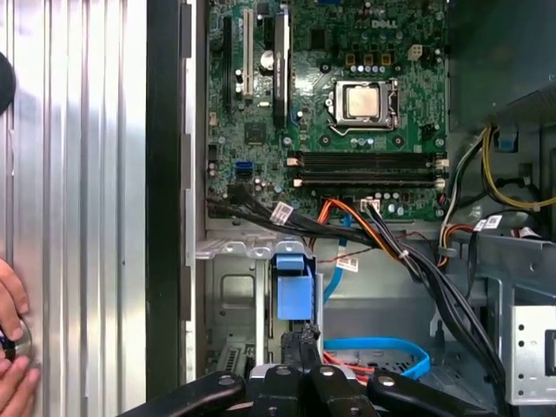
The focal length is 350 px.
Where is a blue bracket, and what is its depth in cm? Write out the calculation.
Position in the image: (296, 281)
Opposite edges: (294, 254), (296, 320)
Span in pixels = sqrt((296 - 294)**2 + (320 - 254)**2) = 66 px
Physical span ~ 4.0 cm
Depth = focal length * physical span / span in pixels = 350 * 4.0 / 66 = 21.2 cm
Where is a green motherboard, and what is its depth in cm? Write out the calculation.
Position in the image: (327, 89)
Opposite edges: (208, 110), (445, 110)
Span in pixels = 445 - 208 = 237 px
Physical span ~ 24.3 cm
Depth = focal length * physical span / span in pixels = 350 * 24.3 / 237 = 35.9 cm
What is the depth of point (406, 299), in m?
0.370
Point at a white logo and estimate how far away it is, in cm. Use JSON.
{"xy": [377, 23], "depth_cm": 35.0}
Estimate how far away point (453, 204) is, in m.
0.345
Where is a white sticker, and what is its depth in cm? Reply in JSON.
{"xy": [282, 212], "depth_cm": 27.9}
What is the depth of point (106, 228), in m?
0.366
